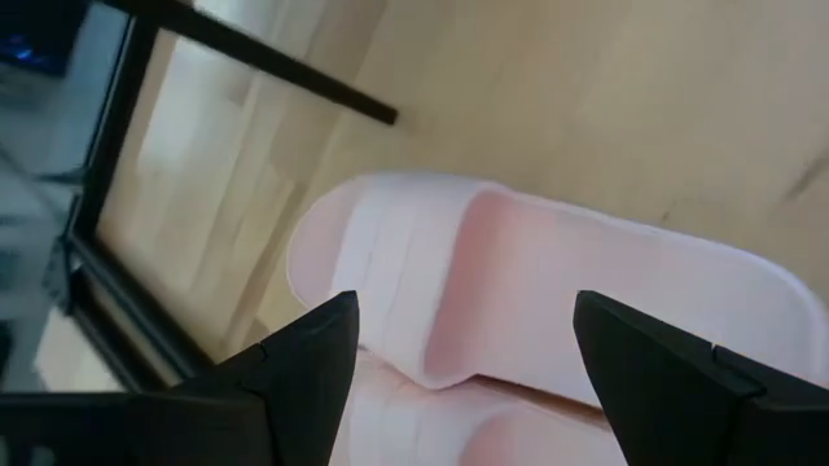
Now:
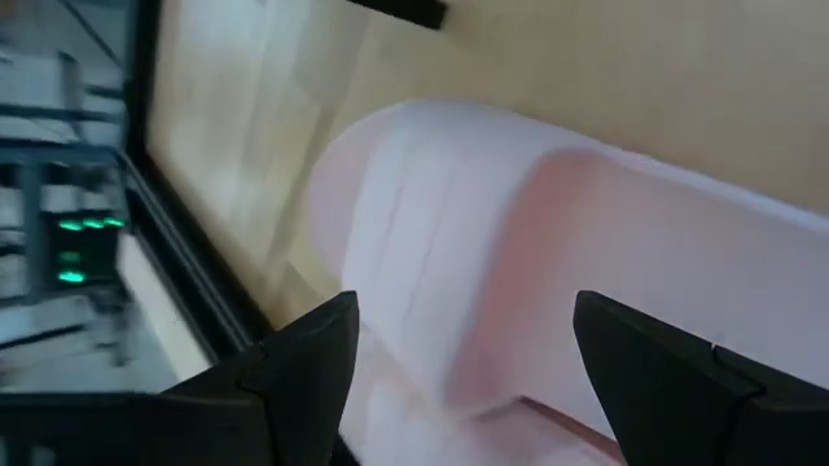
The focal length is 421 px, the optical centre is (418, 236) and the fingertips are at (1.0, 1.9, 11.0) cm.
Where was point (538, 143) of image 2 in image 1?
[471, 187]
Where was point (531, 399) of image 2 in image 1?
[484, 375]
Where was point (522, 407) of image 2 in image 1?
[475, 381]
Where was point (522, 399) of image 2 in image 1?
[477, 376]
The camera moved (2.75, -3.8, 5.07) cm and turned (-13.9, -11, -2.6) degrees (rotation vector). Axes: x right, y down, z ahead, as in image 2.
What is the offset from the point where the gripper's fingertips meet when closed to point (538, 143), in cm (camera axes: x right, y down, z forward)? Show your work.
Same point in image 1: (471, 187)
Lens distortion: small
Corrected for the turn = (471, 187) rotated by (13.9, 11, 2.6) degrees = (568, 78)
Parallax in y = 78 - 143 = -65 px
Pixels from centre = 78 - 236 = -158 px
Depth = (focal length × move down - pixels from centre × move ahead) / parallax = (421 × (-3.8) - (-158) × 5.07) / (-65) = (-1599.8 - (-801.06)) / (-65) = -798.74 / (-65) = 12.3 cm
Right of the camera = (x - centre x) × depth / focal length = (538 - 418) × 12.3 / 421 = 3.5 cm
Down from the camera = (y - centre y) × depth / focal length = (143 - 236) × 12.3 / 421 = -2.7 cm
From the fingertips = (right, down, depth) - fingertips = (3.5, -2.7, 12.3) - (1.0, 1.9, 11.0) = (2.5, -4.6, 1.3) cm
Would closing now pinch that exact spot? no
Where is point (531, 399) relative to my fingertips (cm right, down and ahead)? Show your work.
Same point in image 1: (484, 375)
Lens distortion: small
Corrected for the turn = (484, 375) rotated by (13.9, 11, 2.6) degrees = (561, 276)
Parallax in y = 276 - 399 = -123 px
Pixels from centre = 276 - 236 = 40 px
Depth = (focal length × move down - pixels from centre × move ahead) / parallax = (421 × (-3.8) - 40 × 5.07) / (-123) = (-1599.8 - 202.8) / (-123) = -1802.6 / (-123) = 14.7 cm
Right of the camera = (x - centre x) × depth / focal length = (531 - 418) × 14.7 / 421 = 3.9 cm
Down from the camera = (y - centre y) × depth / focal length = (399 - 236) × 14.7 / 421 = 5.7 cm
From the fingertips = (right, down, depth) - fingertips = (3.9, 5.7, 14.7) - (1.0, 1.9, 11.0) = (2.9, 3.8, 3.7) cm
Would closing now pinch that exact spot? no
